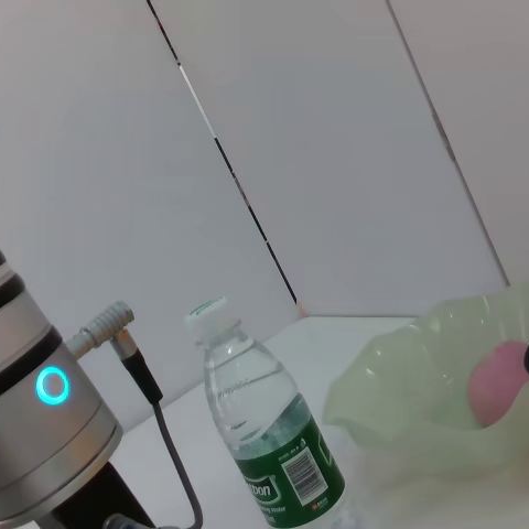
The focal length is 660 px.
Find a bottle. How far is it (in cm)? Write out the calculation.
Position in the image: (268, 435)
Edge pixels: (218, 433), (299, 392)
Apparent size = √((299 - 218)² + (433 - 392)²) = 91 px
Physical size ≈ 5.8 cm
Depth = focal length · physical size / apparent size = 660 · 5.8 / 91 = 42.1 cm
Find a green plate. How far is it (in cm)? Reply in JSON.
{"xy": [428, 386], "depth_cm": 55.2}
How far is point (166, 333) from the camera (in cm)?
89.9
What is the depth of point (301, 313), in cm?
98.2
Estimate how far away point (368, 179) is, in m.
0.711
